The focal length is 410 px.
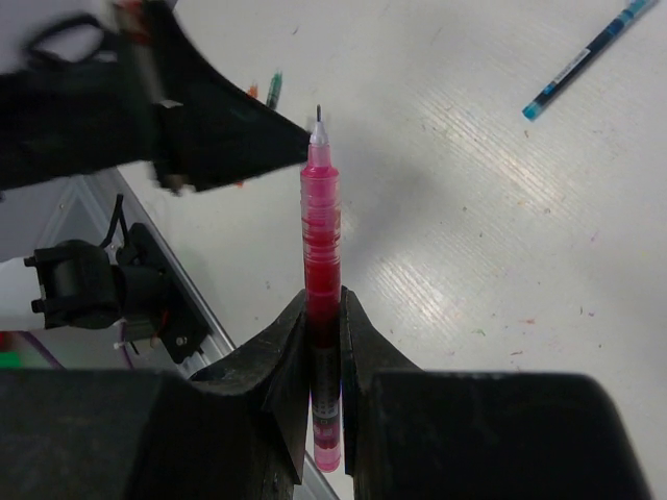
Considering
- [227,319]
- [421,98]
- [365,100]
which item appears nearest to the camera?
[421,98]

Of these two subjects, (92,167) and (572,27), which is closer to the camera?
(92,167)

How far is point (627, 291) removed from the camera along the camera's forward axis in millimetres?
286

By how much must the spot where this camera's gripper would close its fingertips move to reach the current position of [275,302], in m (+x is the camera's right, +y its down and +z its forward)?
(-0.066, 0.041, 0.296)

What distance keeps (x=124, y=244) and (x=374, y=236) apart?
0.377 metres

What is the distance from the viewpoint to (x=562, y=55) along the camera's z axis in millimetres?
314

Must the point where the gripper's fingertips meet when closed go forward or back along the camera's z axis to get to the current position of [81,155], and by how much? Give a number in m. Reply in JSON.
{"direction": "forward", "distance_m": 0.068}

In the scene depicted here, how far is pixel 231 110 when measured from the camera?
234 millimetres

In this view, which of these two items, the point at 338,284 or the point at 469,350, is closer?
the point at 338,284

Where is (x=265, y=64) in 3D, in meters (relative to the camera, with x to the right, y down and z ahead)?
(-0.088, -0.212, 0.470)

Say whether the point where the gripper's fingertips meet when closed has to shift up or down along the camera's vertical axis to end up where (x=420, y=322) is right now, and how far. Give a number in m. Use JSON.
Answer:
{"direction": "down", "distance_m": 0.047}

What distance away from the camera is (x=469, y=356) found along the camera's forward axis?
0.339 meters

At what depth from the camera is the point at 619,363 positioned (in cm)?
28.6

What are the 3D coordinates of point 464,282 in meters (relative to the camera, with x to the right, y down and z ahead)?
(0.103, 0.030, 0.344)

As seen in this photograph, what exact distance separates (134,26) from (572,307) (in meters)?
0.331

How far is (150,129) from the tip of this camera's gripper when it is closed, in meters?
0.139

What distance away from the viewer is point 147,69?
206 mm

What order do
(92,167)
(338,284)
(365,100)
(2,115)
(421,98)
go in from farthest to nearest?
1. (365,100)
2. (421,98)
3. (92,167)
4. (2,115)
5. (338,284)

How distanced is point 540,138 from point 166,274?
44.8cm

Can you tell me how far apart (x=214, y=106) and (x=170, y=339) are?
1.222 feet

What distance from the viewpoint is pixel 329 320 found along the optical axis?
0.115 metres

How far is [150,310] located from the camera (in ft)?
1.649

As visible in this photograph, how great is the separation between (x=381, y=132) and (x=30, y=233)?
0.650 metres

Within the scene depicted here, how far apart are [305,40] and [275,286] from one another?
0.270m

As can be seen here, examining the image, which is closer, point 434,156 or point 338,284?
point 338,284

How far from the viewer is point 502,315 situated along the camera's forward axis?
0.327 m

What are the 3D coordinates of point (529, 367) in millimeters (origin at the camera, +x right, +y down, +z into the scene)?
(146, 93, 315)
